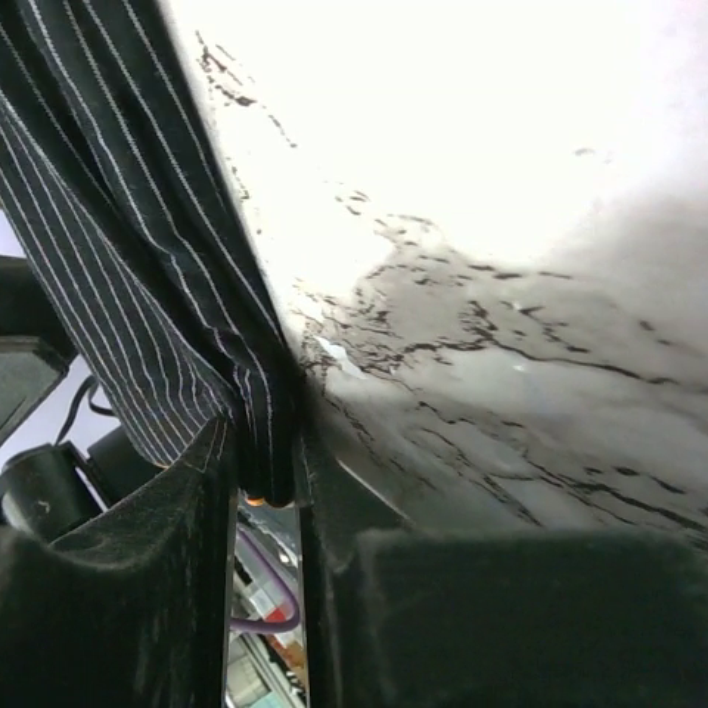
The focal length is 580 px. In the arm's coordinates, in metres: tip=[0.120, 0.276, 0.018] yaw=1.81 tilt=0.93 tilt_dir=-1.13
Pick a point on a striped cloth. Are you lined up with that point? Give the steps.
Striped cloth: pixel (68, 92)
Where the gripper would land if it went straight down: (268, 433)
Gap right in the picture ≈ -0.047 m
Gap up in the picture ≈ 0.075 m
Picture right, in the arm's axes = (cos(yaw), sin(yaw)) = (cos(1.81), sin(1.81)) = (-0.237, 0.972)
Picture up, in the arm's axes = (-sin(yaw), cos(yaw)) = (-0.972, -0.237)
Move = gap right × picture right + gap up × picture up = -0.047 × (-0.237, 0.972) + 0.075 × (-0.972, -0.237) = (-0.062, -0.063) m
Target = tip + move = (0.120, 0.276) + (-0.062, -0.063) = (0.058, 0.213) m
Distance to move = √((-0.062)² + (-0.063)²) = 0.088 m
Lined up (within 0.02 m)? 0.088 ≥ 0.02, so no
